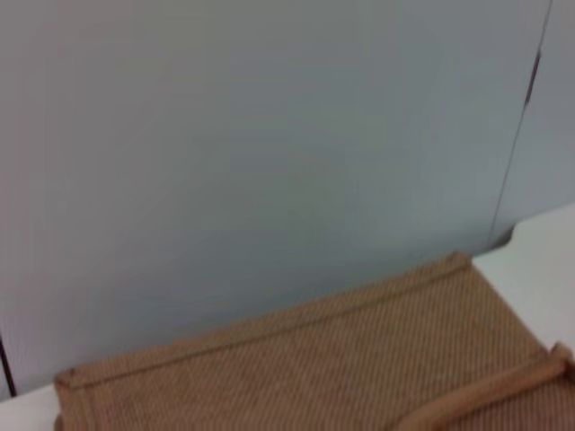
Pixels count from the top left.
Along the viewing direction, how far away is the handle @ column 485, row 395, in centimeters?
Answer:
33 centimeters
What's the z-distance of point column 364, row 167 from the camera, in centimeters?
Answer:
39 centimeters
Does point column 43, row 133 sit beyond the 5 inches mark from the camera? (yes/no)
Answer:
Yes
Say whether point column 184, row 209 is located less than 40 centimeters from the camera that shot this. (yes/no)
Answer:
Yes
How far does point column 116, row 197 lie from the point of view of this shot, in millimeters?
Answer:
303 millimeters
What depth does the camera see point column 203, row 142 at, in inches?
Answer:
12 inches
